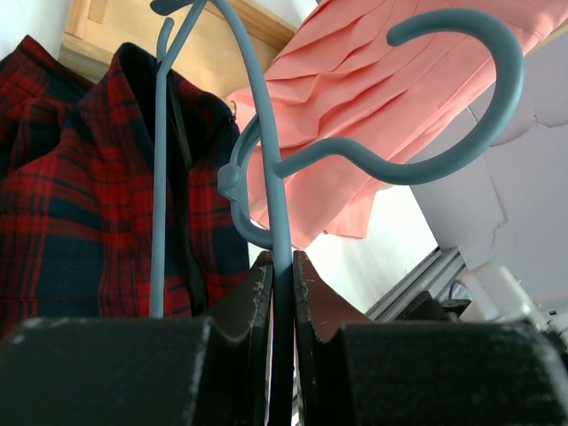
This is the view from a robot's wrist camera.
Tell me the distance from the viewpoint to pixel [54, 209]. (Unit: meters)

Estimated at 0.249 meters.

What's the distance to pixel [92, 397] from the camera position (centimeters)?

I'd say 3.1 centimeters.

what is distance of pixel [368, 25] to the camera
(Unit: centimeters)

I'd say 48.7 centimeters.

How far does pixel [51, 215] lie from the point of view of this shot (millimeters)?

I'd say 247 millimeters.

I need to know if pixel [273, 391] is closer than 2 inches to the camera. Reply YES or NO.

NO

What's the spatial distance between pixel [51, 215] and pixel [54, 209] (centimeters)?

Straight line: 0.5 centimeters.

